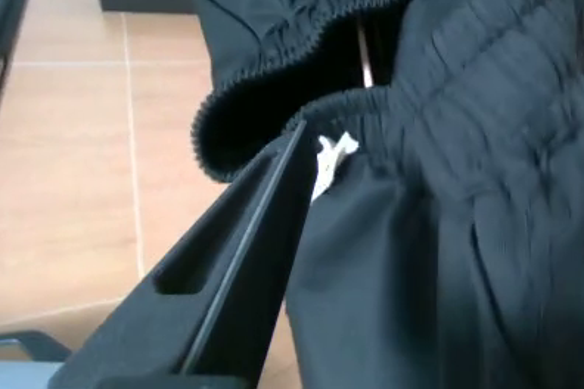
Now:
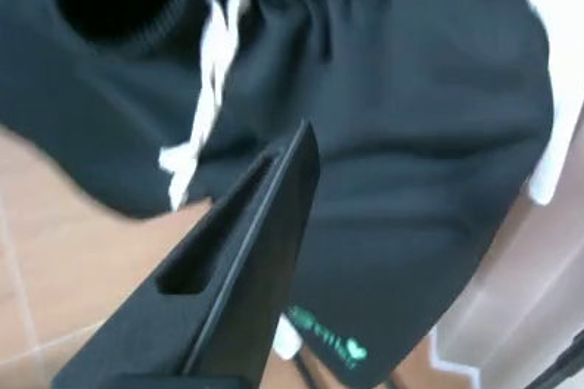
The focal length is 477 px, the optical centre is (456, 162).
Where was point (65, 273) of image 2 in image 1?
[176, 230]
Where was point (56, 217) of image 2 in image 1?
[177, 178]
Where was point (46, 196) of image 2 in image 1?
[172, 157]
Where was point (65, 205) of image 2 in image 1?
[186, 168]
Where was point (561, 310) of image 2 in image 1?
out of view
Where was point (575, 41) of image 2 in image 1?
out of view
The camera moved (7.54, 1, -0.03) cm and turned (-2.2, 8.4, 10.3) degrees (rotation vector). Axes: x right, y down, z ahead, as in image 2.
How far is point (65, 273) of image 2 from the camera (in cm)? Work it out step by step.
Same point in image 1: (176, 230)
Lens distortion: too large to triangulate
Estimated depth ≈ 112.6 cm
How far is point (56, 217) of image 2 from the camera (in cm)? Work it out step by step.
Same point in image 1: (177, 178)
Lens distortion: too large to triangulate
Estimated depth ≈ 120.3 cm
